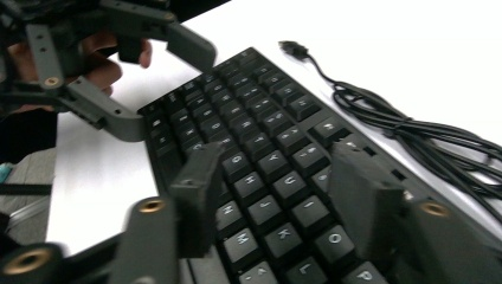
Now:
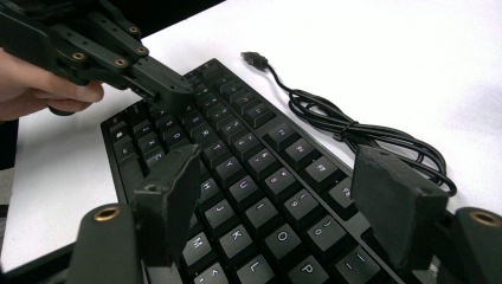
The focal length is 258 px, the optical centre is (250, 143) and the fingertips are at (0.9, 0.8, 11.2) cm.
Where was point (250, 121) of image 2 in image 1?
[293, 113]
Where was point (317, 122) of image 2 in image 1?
[366, 117]
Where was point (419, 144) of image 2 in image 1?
[488, 146]
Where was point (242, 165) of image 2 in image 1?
[287, 159]
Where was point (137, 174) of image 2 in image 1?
[177, 163]
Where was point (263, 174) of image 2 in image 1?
[310, 170]
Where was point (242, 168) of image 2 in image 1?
[287, 163]
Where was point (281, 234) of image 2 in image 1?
[332, 236]
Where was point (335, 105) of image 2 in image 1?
[384, 100]
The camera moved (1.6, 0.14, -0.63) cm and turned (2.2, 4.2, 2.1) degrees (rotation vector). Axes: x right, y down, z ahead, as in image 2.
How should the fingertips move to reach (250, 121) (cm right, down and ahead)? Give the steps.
Same point in image 1: (293, 113)
Lens distortion: small
Without the rotation = (293, 113) rotated by (-2.2, -4.2, -2.1) degrees = (273, 122)
Parallax in x = 273 − 250 = 23 px
Pixels from centre = 273 − 250 = 23 px
Depth = (focal length × move right − pixels from centre × move ahead) ÷ parallax = (258 × 1.6 − 23 × (-0.63)) ÷ 23 = (412.8 − (-14.49)) ÷ 23 = 427.29 ÷ 23 = 18.6 cm
Right of the camera = (x − centre x) × depth ÷ focal length = (250 − 250) × 18.6 ÷ 258 = 0.0 cm
Down from the camera = (y − centre y) × depth ÷ focal length = (121 − 143) × 18.6 ÷ 258 = -1.6 cm
From the fingertips = (right, down, depth) − fingertips = (0.0, -1.6, 18.6) − (0.9, 0.8, 11.2) = (-0.9, -2.4, 7.4) cm
Would the fingertips close on that exact spot? no
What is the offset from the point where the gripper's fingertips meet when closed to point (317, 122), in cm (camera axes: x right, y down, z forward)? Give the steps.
Same point in image 1: (366, 117)
Lens distortion: small
Without the rotation = (366, 117) rotated by (-2.2, -4.2, -2.1) degrees = (343, 124)
Parallax in x = 343 − 317 = 26 px
Pixels from centre = 343 − 250 = 93 px
Depth = (focal length × move right − pixels from centre × move ahead) ÷ parallax = (258 × 1.6 − 93 × (-0.63)) ÷ 26 = (412.8 − (-58.59)) ÷ 26 = 471.39 ÷ 26 = 18.1 cm
Right of the camera = (x − centre x) × depth ÷ focal length = (317 − 250) × 18.1 ÷ 258 = 4.7 cm
Down from the camera = (y − centre y) × depth ÷ focal length = (122 − 143) × 18.1 ÷ 258 = -1.5 cm
From the fingertips = (right, down, depth) − fingertips = (4.7, -1.5, 18.1) − (0.9, 0.8, 11.2) = (3.8, -2.3, 6.9) cm
Would the fingertips close on that exact spot? no
